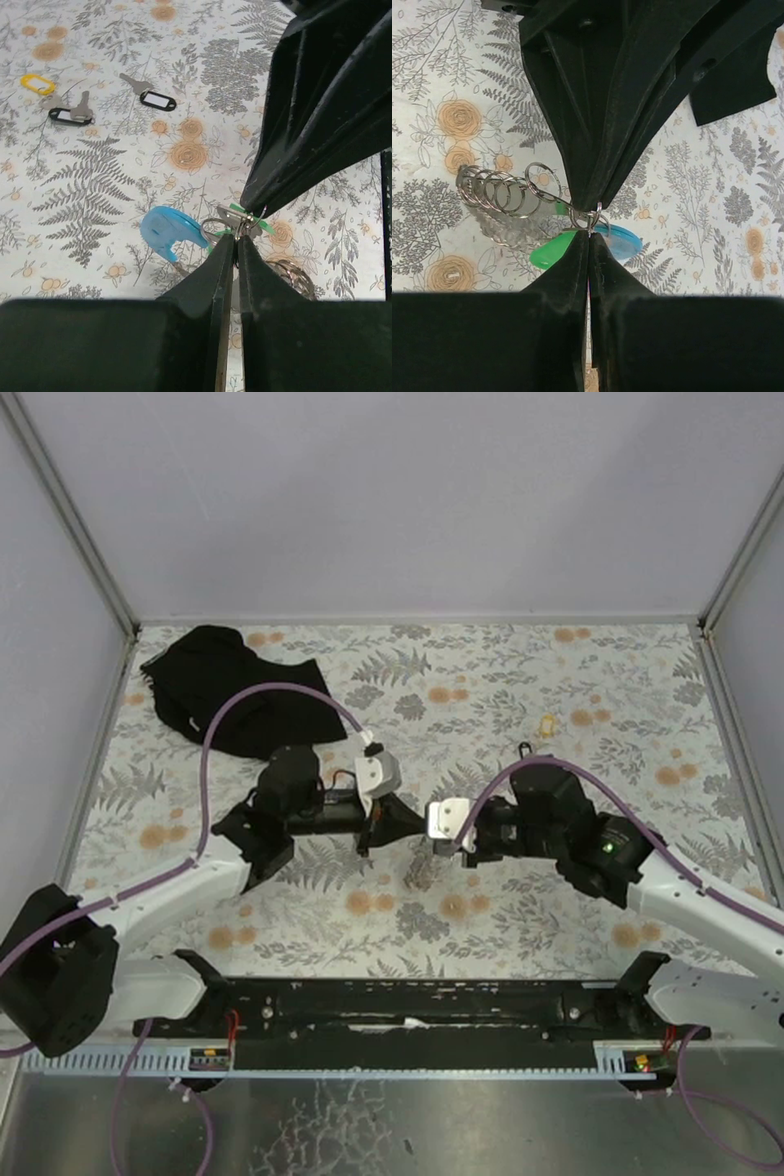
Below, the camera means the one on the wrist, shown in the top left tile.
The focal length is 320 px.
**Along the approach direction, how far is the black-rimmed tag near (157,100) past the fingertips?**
278 mm ahead.

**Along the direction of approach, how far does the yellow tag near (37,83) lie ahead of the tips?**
It's 293 mm.

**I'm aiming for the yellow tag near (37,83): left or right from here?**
Easy: left.

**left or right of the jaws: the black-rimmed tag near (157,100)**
The black-rimmed tag near (157,100)? left.

